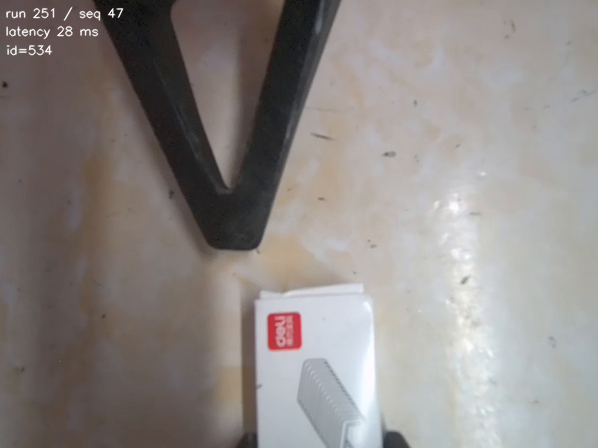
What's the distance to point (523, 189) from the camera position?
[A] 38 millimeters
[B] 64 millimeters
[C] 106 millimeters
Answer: [C]
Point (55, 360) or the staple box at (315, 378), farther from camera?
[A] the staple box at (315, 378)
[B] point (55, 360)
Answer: [B]
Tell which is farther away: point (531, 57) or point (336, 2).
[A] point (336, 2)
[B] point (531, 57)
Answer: [B]
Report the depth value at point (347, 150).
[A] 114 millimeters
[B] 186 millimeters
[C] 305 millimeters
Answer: [A]
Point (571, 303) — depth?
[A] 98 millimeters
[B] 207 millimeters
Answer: [A]
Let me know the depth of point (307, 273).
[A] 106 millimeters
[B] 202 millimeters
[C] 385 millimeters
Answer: [A]
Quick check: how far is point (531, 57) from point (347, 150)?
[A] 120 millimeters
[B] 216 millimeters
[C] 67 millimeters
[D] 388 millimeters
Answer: [C]
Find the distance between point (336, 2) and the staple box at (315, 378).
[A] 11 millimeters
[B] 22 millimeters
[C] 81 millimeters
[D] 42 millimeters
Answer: [C]
